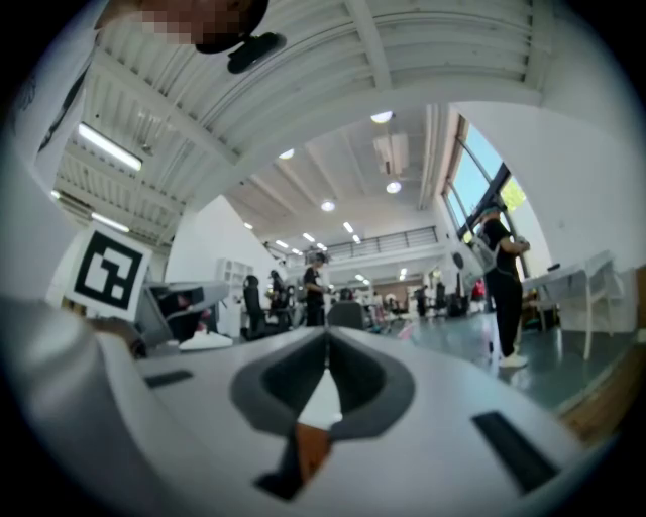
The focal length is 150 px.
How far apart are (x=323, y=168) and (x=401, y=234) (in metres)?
4.300

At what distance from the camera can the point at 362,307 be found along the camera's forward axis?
1.581m

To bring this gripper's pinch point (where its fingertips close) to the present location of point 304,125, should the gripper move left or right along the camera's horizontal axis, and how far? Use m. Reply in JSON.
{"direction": "left", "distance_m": 0.222}

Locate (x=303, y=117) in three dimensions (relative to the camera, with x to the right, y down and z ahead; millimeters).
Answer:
(-243, -1374, 1214)

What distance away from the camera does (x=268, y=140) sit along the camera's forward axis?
54.10 inches

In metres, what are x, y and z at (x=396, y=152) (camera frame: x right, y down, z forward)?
(2.194, -3.234, 4.086)

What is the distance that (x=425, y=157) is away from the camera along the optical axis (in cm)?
372.3

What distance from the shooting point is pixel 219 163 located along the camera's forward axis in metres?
1.601

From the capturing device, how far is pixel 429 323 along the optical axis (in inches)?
140.50

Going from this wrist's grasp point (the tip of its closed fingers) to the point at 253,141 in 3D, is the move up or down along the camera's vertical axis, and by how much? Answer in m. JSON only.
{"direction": "up", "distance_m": 1.386}

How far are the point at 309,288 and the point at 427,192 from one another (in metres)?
5.864

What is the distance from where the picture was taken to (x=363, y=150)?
4.796 m

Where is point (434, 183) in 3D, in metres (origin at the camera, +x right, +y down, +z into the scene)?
(3.835, -2.541, 4.493)

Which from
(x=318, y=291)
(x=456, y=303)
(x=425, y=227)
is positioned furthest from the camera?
(x=425, y=227)

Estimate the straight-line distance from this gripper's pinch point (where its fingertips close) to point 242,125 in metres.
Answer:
2.094

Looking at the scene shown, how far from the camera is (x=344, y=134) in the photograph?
164.73 inches

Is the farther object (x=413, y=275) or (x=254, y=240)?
(x=413, y=275)

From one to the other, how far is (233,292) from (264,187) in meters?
4.878

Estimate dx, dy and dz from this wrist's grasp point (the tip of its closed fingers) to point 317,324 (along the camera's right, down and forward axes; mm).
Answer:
(-136, 951, 1933)

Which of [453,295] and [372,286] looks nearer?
[453,295]

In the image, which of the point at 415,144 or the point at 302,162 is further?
the point at 302,162

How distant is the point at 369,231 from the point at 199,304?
22.579ft

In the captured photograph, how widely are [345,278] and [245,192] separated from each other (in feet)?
21.011

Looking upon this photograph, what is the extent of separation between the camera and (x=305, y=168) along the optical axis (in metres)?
5.823

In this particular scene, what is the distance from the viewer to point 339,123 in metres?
1.172

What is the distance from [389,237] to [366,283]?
2454 mm

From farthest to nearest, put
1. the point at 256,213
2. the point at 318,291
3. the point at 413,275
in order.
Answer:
the point at 256,213
the point at 413,275
the point at 318,291
